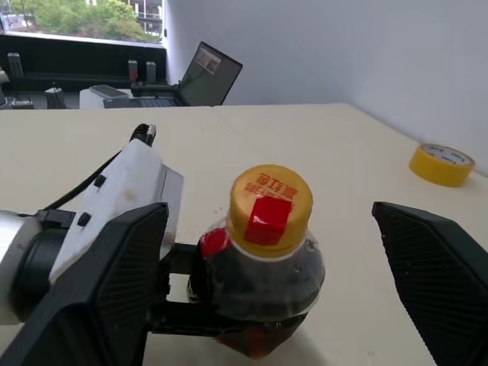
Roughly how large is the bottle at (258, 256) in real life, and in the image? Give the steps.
Real size ≈ 5.6 cm
Edge pixels: (210, 228), (318, 293)
Size in pixels = √((318 − 210)² + (293 − 228)²) = 126 px
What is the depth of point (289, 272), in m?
0.12
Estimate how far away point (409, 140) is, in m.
0.62
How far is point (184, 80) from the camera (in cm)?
92.5
